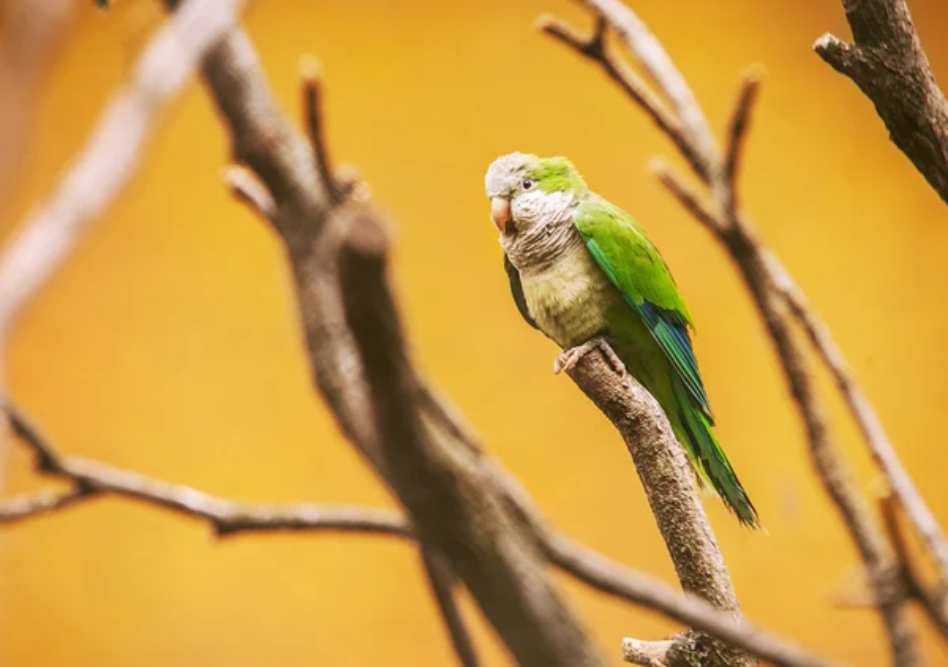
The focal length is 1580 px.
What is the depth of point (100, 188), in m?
0.667
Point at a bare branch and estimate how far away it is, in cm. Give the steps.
Location: (351, 392)
Opposite edges: (209, 56), (545, 663)
Span in pixels = √((545 - 209)² + (663 - 56)²) = 694 px
Real span ≈ 30.9 cm
Distance = focal length · real span / span in pixels = 1580 · 30.9 / 694 = 70.3 cm
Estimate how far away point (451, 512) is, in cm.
69.1
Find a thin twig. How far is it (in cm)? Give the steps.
Location: (626, 82)
Opposite edges: (542, 16), (710, 173)
Span in pixels = √((710 - 542)² + (173 - 16)²) = 230 px
Real span ≈ 14.8 cm
Distance = focal length · real span / span in pixels = 1580 · 14.8 / 230 = 101.7 cm
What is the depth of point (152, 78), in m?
0.683
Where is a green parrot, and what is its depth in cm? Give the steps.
Location: (605, 299)
Opposite edges: (501, 157), (757, 527)
Span in pixels = √((757 - 501)² + (527 - 157)²) = 450 px
Real span ≈ 29.7 cm
Distance = focal length · real span / span in pixels = 1580 · 29.7 / 450 = 104.3 cm
